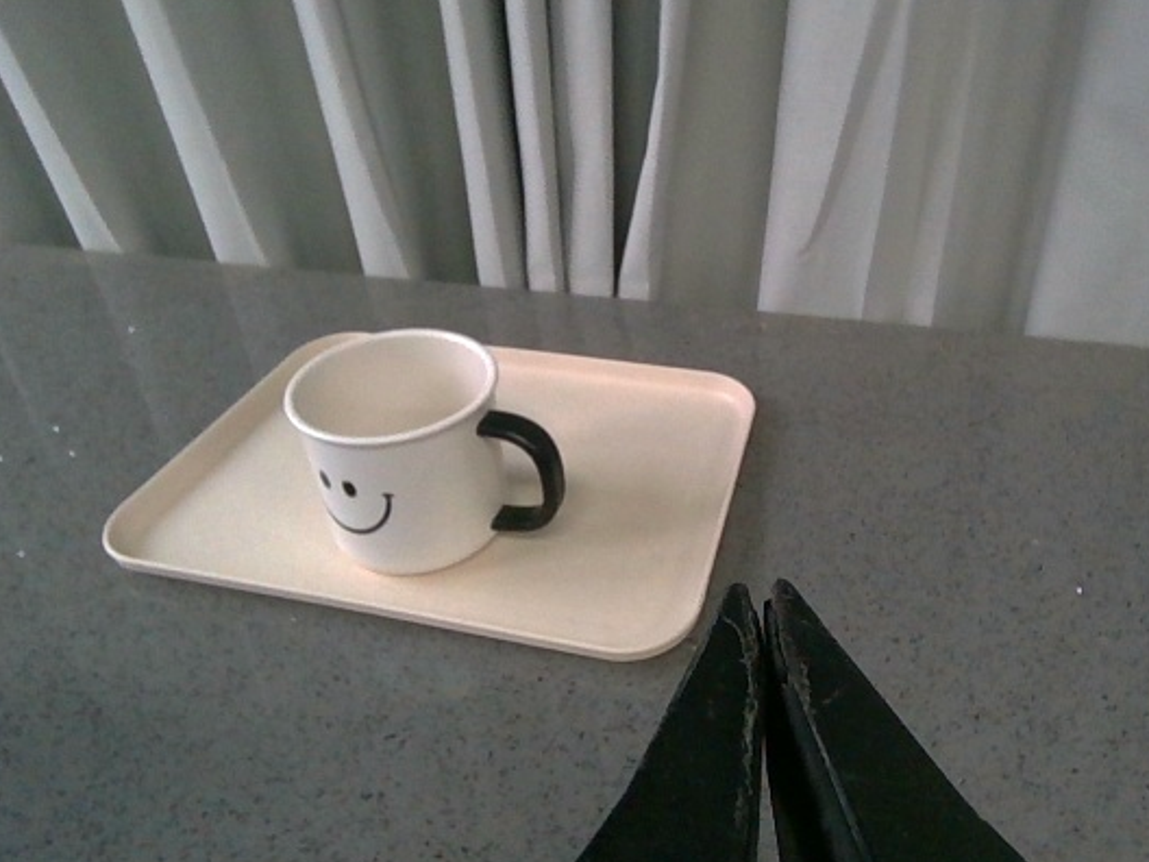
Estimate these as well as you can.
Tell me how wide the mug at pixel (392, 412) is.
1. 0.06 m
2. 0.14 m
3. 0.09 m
3. 0.09 m
